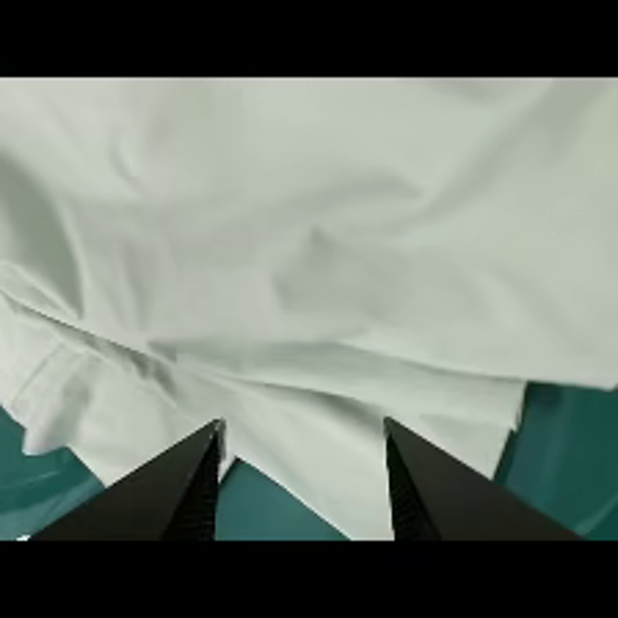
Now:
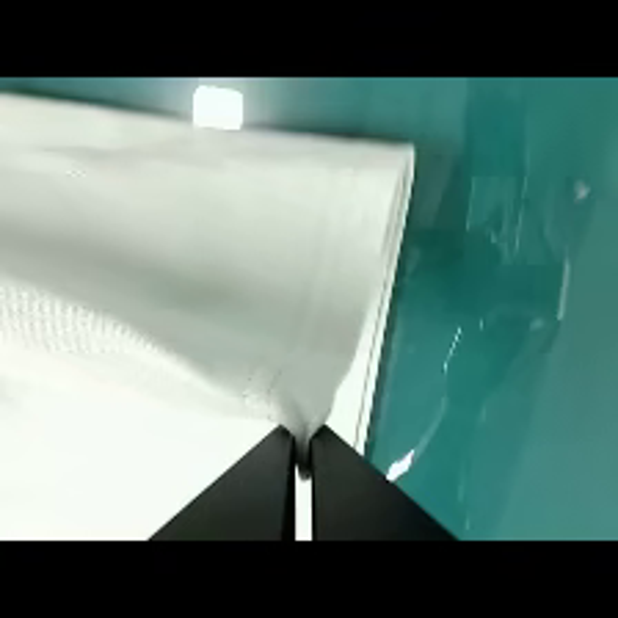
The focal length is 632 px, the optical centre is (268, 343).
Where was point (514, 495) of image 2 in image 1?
out of view
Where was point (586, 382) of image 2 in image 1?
out of view
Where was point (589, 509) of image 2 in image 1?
out of view
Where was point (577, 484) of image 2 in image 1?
out of view
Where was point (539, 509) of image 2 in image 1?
out of view
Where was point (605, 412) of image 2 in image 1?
out of view
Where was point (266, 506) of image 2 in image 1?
on the gripper
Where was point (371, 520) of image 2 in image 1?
on the gripper
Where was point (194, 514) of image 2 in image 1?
on the gripper
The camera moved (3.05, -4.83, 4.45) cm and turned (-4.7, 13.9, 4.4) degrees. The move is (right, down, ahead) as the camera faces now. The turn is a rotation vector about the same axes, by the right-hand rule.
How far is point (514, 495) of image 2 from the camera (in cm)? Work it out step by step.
In image 1: out of view, so can't triangulate
Depth by eye ≈ 28.4 cm
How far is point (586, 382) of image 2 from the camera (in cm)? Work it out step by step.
In image 1: out of view, so can't triangulate
Depth by eye ≈ 26.1 cm
